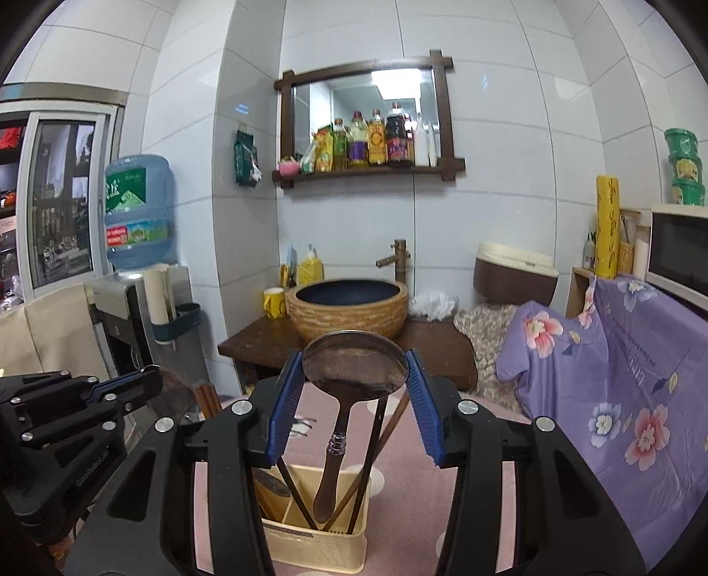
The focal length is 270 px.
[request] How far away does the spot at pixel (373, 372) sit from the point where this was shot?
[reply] 109 mm
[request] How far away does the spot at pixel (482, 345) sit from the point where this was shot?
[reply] 749 mm
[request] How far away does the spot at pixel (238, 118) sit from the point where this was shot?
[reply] 803 mm
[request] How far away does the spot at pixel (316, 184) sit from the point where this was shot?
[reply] 1075 mm
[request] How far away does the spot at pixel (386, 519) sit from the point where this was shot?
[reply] 264 mm
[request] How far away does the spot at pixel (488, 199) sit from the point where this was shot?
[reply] 911 mm
